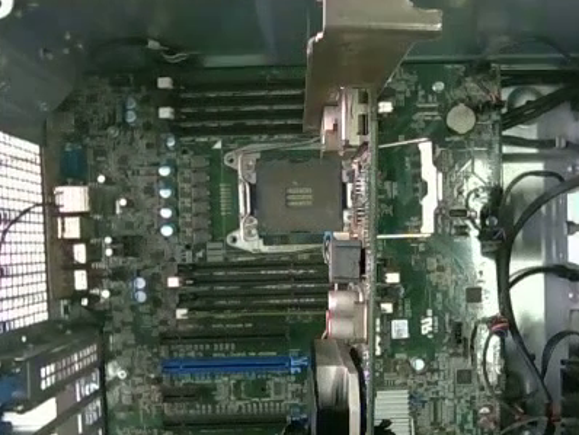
* **viewer distance to point (514, 390):** 0.395 metres.
* **viewer distance to point (40, 400):** 0.309 metres.
* **viewer distance to point (214, 125):** 0.408 metres.
* **viewer distance to point (415, 394):** 0.395 metres.
* **viewer distance to point (31, 106):** 0.339 metres.
* **viewer distance to point (457, 98):** 0.404 metres.
* **camera-to-point (38, 213) distance:** 0.367 metres.
